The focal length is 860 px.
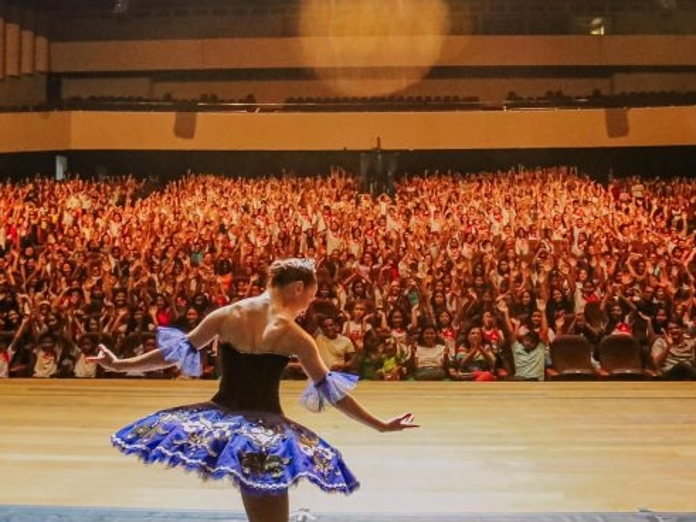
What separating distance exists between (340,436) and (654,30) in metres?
26.4

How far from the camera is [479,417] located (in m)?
5.07

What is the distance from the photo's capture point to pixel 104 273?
8581mm

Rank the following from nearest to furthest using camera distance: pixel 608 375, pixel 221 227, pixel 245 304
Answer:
pixel 245 304 < pixel 608 375 < pixel 221 227

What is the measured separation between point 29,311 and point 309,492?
4.05 meters

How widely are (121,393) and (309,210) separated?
8645 millimetres

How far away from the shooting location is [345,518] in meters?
3.51

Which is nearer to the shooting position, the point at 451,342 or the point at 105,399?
the point at 105,399

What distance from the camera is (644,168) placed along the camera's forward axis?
24024 mm

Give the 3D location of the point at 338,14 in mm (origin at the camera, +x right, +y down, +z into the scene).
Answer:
(-306, -7754, 26781)

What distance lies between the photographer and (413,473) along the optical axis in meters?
4.08

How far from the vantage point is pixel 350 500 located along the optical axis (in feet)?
12.3

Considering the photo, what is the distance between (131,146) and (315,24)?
25.3 feet

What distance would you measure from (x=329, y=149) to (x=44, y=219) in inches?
459

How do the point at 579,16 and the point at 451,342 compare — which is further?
the point at 579,16

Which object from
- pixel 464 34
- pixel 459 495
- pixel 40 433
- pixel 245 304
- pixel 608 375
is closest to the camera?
pixel 245 304

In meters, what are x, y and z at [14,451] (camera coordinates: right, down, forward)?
(-1.67, 0.95, 4.41)

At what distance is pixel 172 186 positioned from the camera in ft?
64.5

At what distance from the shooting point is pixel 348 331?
6.85m

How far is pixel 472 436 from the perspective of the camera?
4670 millimetres

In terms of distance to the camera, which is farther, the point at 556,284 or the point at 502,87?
the point at 502,87

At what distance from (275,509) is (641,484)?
78.5 inches

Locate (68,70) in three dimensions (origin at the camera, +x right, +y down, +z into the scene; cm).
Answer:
(-943, -646, 2897)
